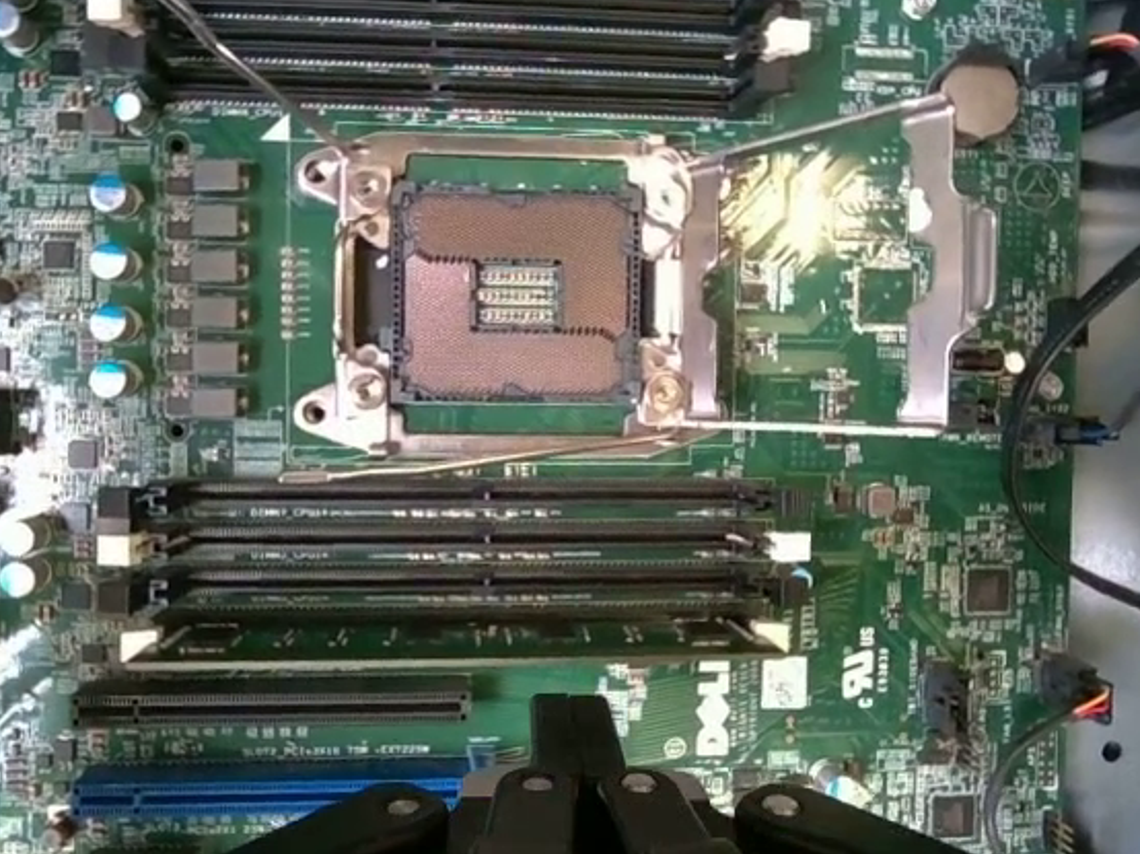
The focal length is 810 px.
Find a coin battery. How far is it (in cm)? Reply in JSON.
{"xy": [984, 89], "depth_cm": 19.6}
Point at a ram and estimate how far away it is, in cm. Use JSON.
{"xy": [453, 636], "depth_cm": 18.2}
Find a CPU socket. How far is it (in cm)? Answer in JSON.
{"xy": [503, 287], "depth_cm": 19.3}
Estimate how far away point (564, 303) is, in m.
0.192
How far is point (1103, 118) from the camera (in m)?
0.206
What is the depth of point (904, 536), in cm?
20.2
